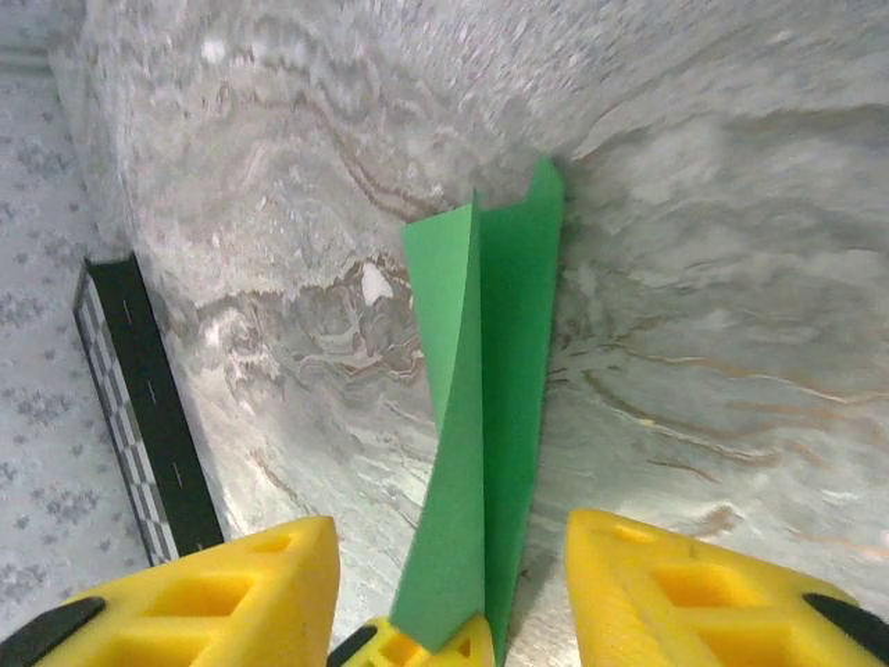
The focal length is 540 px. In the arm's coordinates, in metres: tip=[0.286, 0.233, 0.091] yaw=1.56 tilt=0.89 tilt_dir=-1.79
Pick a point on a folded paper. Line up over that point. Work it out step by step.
Folded paper: pixel (493, 389)
Going straight down, the gripper lands at: (675, 415)
Gap right in the picture ≈ -0.061 m
Gap up in the picture ≈ -0.009 m, ignoring height (the point only appears above the landing spot because of the viewpoint)
Picture right, in the arm's axes = (cos(yaw), sin(yaw)) = (cos(1.56), sin(1.56)) = (0.011, 1.000)
Picture up, in the arm's axes = (-sin(yaw), cos(yaw)) = (-1.000, 0.011)
Move = gap right · picture right + gap up · picture up = -0.061 · (0.011, 1.000) + (-0.009) · (-1.000, 0.011) = (0.008, -0.061) m
Target = tip + move = (0.286, 0.233) + (0.008, -0.061) = (0.294, 0.172) m
Length of the move = √(0.008² + (-0.061)²) = 0.062 m
Already lined up (within 0.02 m)? 0.062 ≥ 0.02, so no
